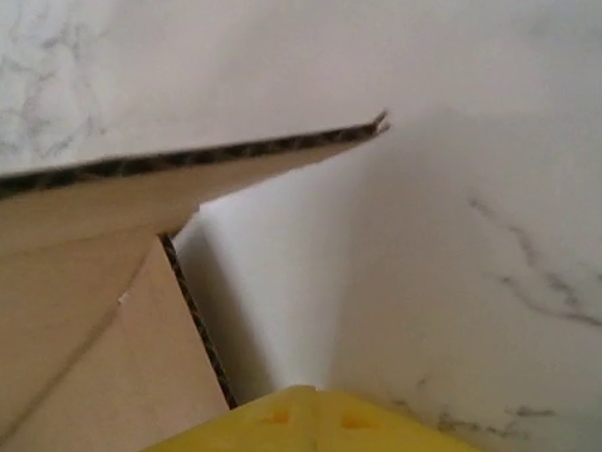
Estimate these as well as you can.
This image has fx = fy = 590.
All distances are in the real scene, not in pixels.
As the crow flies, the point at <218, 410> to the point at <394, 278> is 0.052 meters.
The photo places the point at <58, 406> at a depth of 0.183 meters.
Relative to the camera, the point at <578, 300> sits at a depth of 0.063 meters.
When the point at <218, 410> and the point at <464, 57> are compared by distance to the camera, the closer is the point at <464, 57>.
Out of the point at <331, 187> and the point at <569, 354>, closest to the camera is the point at <569, 354>.
